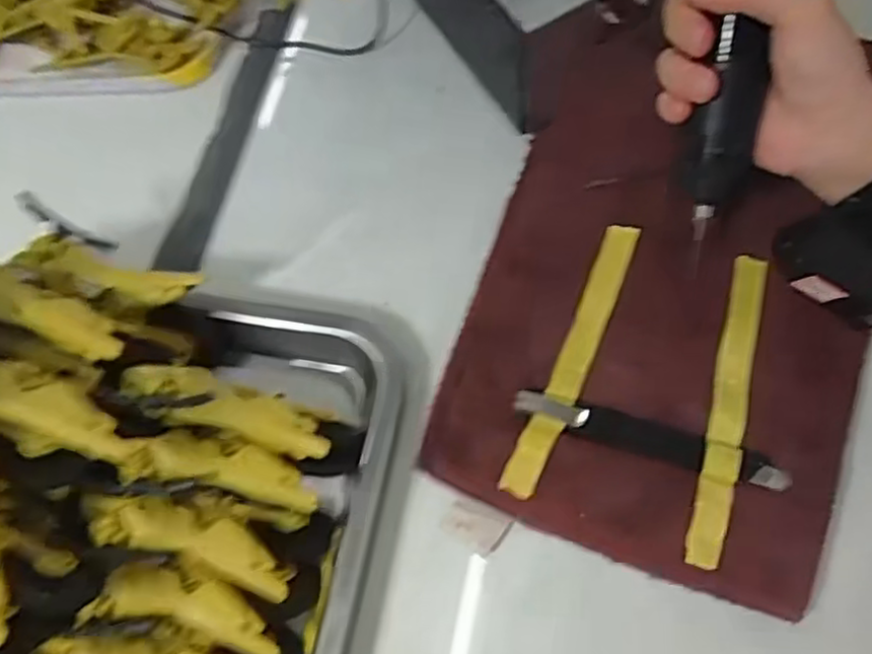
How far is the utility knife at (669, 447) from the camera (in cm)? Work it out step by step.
Edges: (515, 399), (791, 481)
Real size parallel to the image plane ≈ 14.2 cm
Size in the image = √((791 − 515)² + (481 − 399)²) = 288 px
Focal length ≈ 710 px
Depth = focal length × real size ÷ size in the image = 710 × 14.2 ÷ 288 = 35.0 cm
